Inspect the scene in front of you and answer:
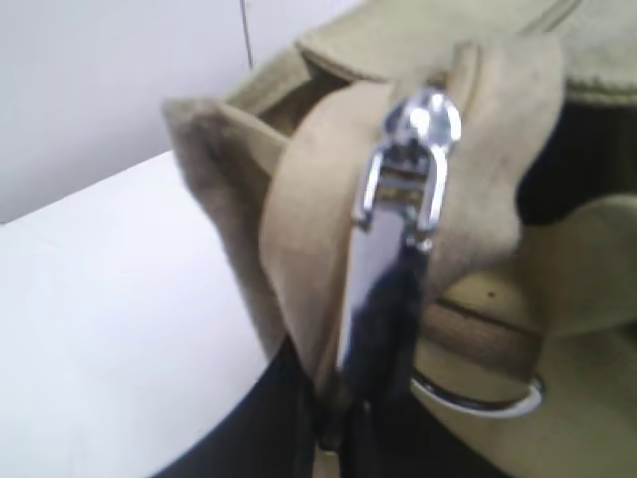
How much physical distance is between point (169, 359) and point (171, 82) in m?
0.28

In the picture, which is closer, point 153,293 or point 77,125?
point 153,293

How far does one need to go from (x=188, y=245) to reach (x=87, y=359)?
100 millimetres

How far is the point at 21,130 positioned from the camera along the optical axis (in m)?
0.38

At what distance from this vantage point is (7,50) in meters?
0.35

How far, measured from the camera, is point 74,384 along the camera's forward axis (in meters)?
0.26

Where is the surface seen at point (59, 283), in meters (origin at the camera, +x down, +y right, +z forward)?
(0.039, -0.168, 0.320)

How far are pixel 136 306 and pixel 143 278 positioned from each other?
2.3cm

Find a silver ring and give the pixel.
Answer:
(478, 398)

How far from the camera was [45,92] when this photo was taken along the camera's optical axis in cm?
37.8

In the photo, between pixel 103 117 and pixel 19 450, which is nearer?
pixel 19 450

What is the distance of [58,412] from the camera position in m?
0.25

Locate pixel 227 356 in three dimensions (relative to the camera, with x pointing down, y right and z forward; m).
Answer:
(0.075, -0.051, 0.275)

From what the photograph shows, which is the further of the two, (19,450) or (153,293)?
(153,293)

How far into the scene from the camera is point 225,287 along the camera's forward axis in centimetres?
31.5

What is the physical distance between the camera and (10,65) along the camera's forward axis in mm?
352

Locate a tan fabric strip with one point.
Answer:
(310, 219)

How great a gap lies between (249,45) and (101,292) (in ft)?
1.02

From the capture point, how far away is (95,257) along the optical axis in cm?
33.8
